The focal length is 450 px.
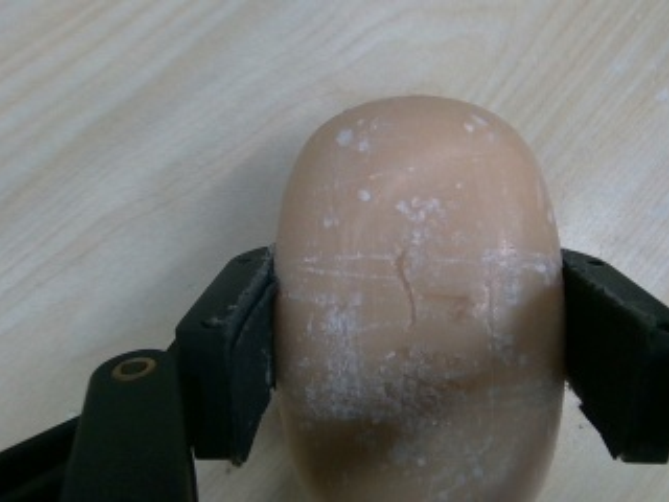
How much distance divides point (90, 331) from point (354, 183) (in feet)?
0.283

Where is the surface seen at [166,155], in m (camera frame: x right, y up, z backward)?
(-0.046, 0.027, -0.130)

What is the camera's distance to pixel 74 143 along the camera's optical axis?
0.128 metres

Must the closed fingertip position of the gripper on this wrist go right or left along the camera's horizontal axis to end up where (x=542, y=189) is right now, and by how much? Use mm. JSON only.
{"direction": "right", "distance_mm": 21}

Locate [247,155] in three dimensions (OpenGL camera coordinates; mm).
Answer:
(-24, 27, -132)

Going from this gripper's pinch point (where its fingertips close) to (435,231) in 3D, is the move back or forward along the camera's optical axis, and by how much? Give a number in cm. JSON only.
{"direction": "back", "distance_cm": 3.4}

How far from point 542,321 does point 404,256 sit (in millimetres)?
28

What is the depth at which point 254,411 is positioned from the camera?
0.260 ft

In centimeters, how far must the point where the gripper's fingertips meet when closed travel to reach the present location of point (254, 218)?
4.9

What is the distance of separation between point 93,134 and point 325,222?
0.084 metres

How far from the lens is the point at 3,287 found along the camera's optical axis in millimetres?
123

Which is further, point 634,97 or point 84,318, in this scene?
point 634,97

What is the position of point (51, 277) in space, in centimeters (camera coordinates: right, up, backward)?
(-7.4, -0.7, -12.4)

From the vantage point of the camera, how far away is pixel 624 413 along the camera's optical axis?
68 millimetres

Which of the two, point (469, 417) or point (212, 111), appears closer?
point (469, 417)

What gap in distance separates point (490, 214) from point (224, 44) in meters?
0.097

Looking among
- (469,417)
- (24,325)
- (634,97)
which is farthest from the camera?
(634,97)

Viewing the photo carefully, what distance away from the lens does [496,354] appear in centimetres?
7.6

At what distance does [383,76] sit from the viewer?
13.7 centimetres

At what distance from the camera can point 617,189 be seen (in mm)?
140

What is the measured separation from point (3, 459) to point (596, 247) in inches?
5.92

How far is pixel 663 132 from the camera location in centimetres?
14.4

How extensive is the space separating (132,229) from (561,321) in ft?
0.357

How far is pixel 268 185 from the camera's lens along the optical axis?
13.1 cm

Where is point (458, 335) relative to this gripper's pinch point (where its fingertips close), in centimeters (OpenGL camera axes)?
(0.1, -0.8, 3.5)

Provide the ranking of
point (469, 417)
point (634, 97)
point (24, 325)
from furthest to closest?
point (634, 97), point (24, 325), point (469, 417)

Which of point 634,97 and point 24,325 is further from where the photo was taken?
point 634,97
